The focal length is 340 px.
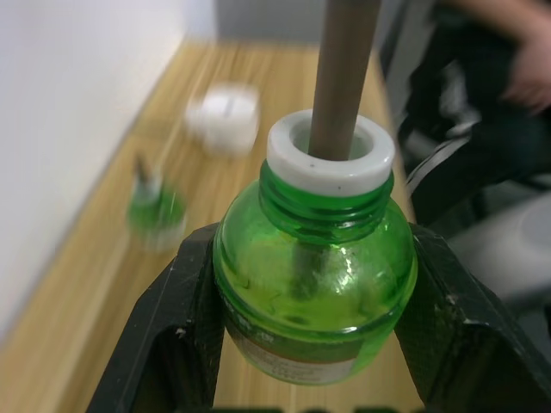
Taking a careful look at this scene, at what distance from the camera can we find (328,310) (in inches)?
2.48

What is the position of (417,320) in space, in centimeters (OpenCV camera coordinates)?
(3.1, 2.5, 7.3)

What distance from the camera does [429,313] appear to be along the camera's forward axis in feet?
0.23

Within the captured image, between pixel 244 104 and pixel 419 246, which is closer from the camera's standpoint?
pixel 419 246

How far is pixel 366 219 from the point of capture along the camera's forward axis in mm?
62

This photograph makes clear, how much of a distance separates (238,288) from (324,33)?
4.7 cm

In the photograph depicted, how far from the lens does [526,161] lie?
86.6 cm

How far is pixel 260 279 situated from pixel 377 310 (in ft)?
0.07

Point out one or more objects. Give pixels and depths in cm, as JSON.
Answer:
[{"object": "green bottle", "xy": [314, 283], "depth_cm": 6.3}, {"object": "blurred white block", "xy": [223, 120], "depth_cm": 32.2}]

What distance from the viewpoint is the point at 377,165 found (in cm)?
5.7

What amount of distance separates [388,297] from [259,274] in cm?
2.5

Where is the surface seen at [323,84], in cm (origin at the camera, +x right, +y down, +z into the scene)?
(0.8, -2.0, 5.7)

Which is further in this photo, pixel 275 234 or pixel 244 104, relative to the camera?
pixel 244 104

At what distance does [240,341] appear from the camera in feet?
0.24

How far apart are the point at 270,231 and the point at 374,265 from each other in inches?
0.81

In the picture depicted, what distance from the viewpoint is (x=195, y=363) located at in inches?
2.49

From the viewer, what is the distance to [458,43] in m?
0.88
